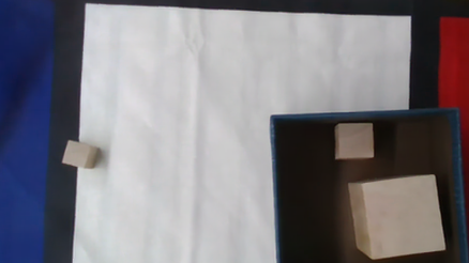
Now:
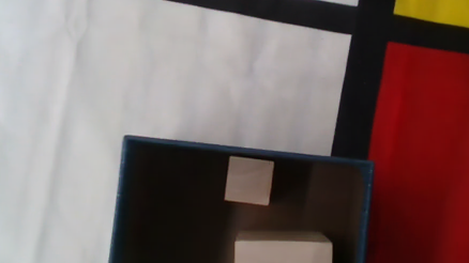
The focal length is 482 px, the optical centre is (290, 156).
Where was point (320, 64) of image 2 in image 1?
[390, 43]
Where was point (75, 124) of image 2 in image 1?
[207, 119]
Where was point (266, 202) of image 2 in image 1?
[371, 155]
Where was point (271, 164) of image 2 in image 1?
[370, 125]
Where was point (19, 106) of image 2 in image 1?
[161, 111]
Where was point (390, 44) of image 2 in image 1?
[442, 18]
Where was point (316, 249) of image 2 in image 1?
[423, 181]
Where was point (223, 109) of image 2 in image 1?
[319, 90]
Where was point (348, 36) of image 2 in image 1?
[408, 17]
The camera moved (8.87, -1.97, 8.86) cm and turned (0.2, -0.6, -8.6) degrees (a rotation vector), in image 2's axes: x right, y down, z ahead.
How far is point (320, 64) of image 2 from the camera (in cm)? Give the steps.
In image 1: (390, 43)
Lens distortion: small
With the camera's turn undone = (390, 43) rotated by (-0.2, 0.6, 8.6) degrees = (411, 61)
Parallax in x = 411 − 320 = 91 px
Pixels from centre = 411 − 290 = 121 px
Depth = (focal length × move right − pixels from centre × move ahead) / parallax = (482 × 8.87 − 121 × 8.86) / 91 = (4275.34 − 1072.06) / 91 = 3203.28 / 91 = 35.2 cm
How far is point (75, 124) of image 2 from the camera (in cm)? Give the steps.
In image 1: (207, 119)
Lens distortion: small
With the camera's turn undone = (207, 119) rotated by (-0.2, 0.6, 8.6) degrees = (219, 109)
Parallax in x = 219 − 75 = 144 px
Pixels from centre = 219 − 290 = -71 px
Depth = (focal length × move right − pixels from centre × move ahead) / parallax = (482 × 8.87 − (-71) × 8.86) / 144 = (4275.34 − (-629.06)) / 144 = 4904.4 / 144 = 34.1 cm
